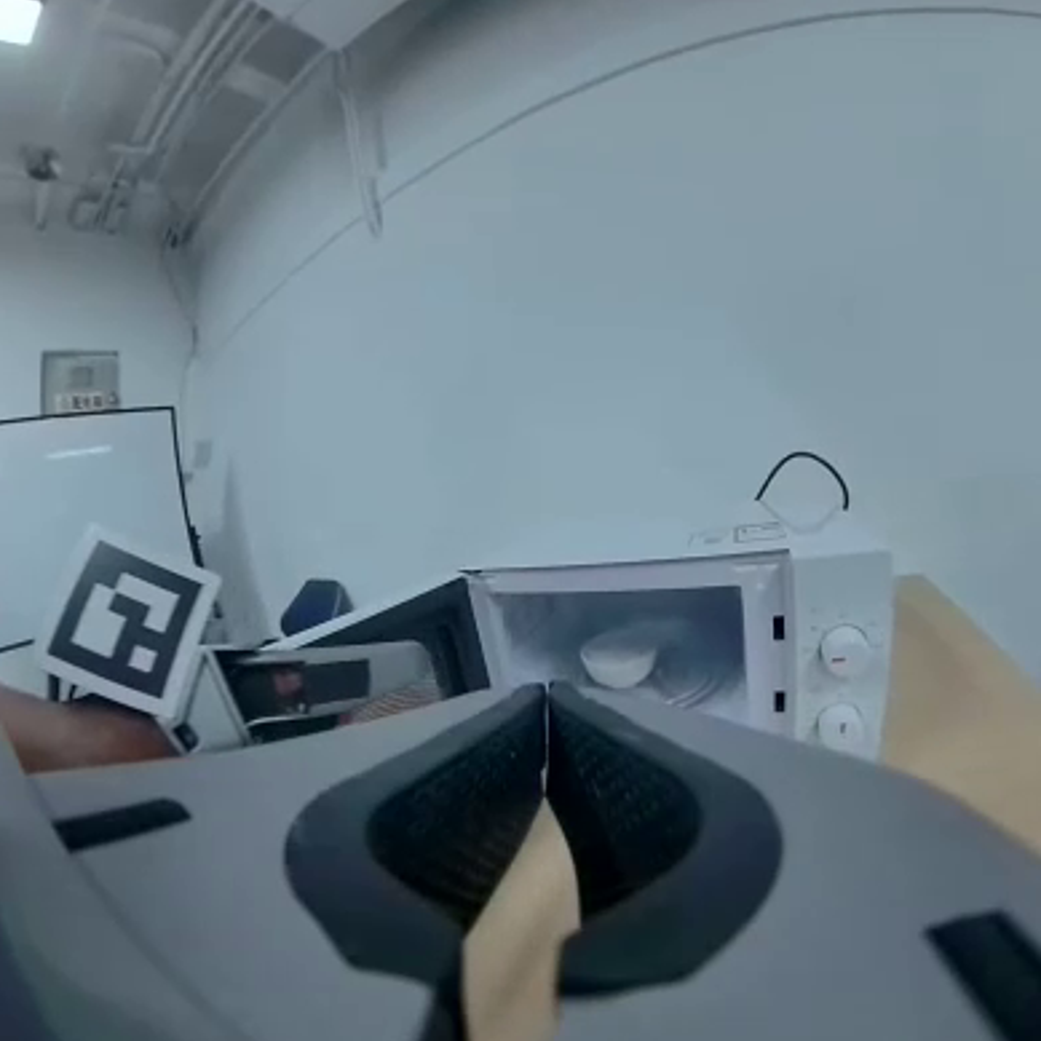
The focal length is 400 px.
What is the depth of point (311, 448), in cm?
136.8
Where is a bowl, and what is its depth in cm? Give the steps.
Location: (619, 659)
Opposite edges: (582, 663), (657, 654)
Apparent size = √((657 - 582)² + (663 - 654)²) = 76 px
Physical size ≈ 9.1 cm
Distance = focal length × physical size / apparent size = 400 × 9.1 / 76 = 47.9 cm
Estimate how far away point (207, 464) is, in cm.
182.1
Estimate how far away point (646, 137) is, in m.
0.783
